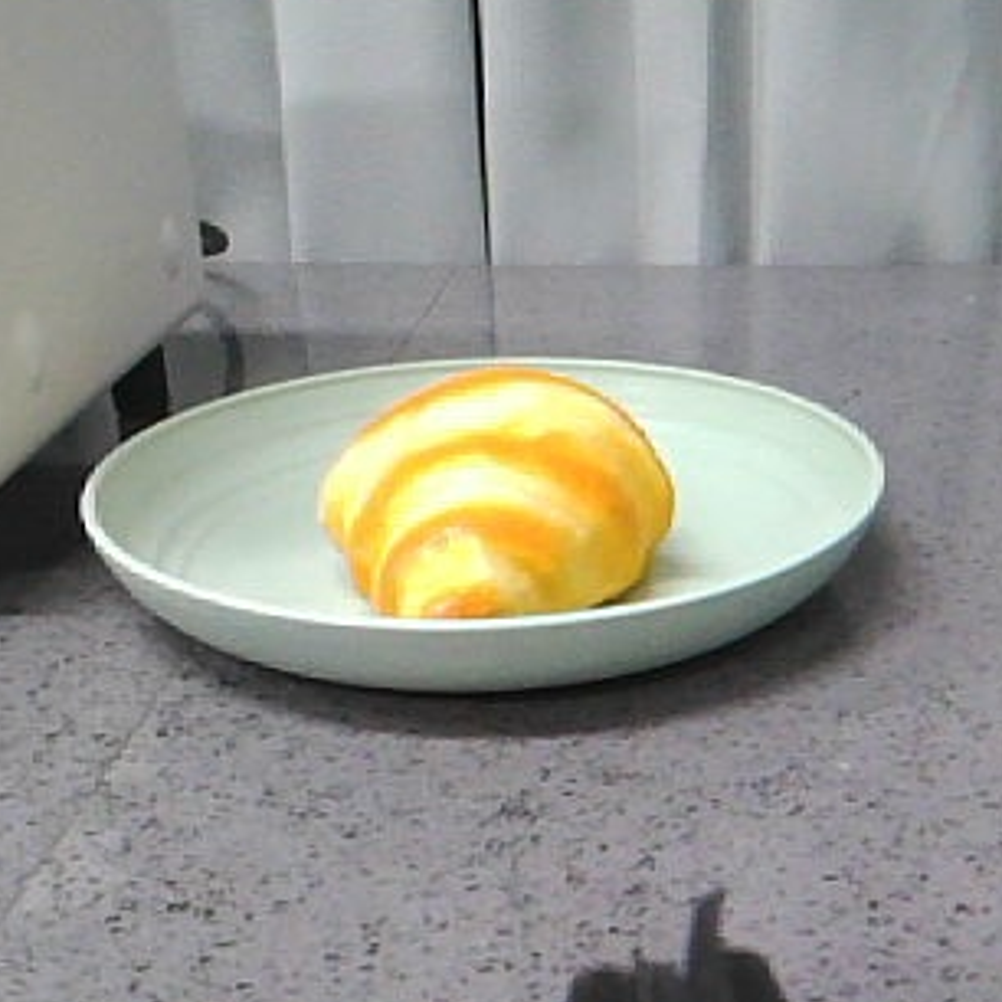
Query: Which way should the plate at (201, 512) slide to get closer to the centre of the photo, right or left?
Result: Right
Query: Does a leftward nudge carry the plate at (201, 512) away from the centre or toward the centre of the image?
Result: Away from the centre
